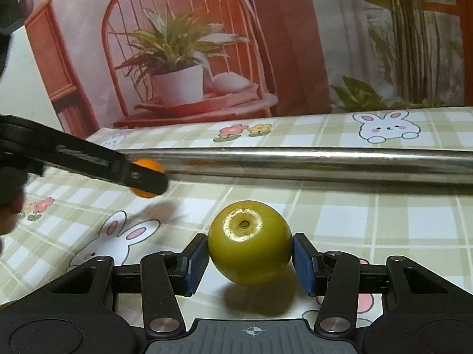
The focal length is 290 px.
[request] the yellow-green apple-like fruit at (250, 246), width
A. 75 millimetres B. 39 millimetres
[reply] B.
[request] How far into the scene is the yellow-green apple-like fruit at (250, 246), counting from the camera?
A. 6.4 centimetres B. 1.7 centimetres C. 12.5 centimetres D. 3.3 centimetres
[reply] C.
